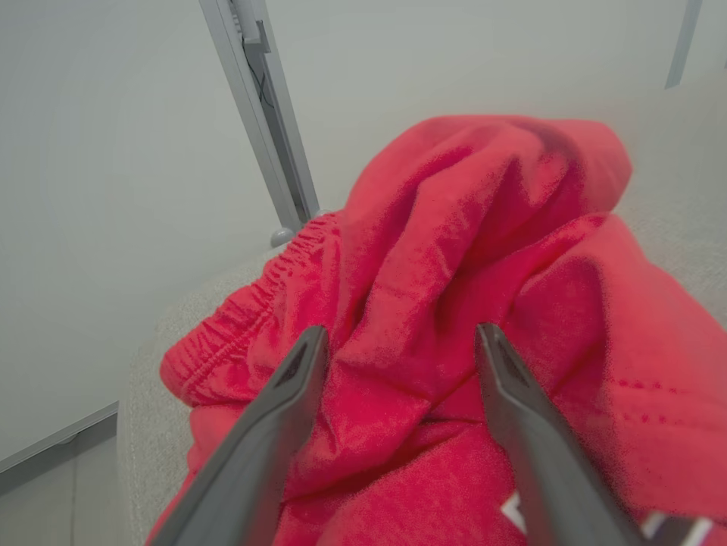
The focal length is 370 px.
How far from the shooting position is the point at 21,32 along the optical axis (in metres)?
0.388

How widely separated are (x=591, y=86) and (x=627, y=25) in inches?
5.19

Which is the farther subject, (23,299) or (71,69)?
(23,299)

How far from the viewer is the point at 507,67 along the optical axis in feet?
2.204

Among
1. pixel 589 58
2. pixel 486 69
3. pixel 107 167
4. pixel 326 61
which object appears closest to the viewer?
pixel 107 167

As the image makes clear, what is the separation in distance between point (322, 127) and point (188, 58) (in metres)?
0.184

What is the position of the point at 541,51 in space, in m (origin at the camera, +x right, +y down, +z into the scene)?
(0.329, -0.411, 0.685)

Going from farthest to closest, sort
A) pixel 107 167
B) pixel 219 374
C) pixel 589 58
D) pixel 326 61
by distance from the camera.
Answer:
pixel 589 58
pixel 326 61
pixel 107 167
pixel 219 374

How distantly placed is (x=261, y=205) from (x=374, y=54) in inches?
10.82

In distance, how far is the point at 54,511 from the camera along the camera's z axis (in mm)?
549

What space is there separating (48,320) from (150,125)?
0.293 metres

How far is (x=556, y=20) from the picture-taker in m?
0.666

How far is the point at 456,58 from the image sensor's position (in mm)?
620

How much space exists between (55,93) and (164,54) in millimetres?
120

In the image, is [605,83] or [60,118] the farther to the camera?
[605,83]

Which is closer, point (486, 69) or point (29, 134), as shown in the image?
point (29, 134)

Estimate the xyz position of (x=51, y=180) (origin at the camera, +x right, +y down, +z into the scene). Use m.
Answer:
(-0.355, -0.105, 0.453)

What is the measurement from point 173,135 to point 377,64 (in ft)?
0.986

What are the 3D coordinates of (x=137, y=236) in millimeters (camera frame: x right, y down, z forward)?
(-300, -48, 523)

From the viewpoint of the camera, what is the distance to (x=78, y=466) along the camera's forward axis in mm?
605

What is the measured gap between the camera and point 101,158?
1.534 ft

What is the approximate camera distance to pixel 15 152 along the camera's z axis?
16.81 inches

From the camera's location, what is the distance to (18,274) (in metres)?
0.476
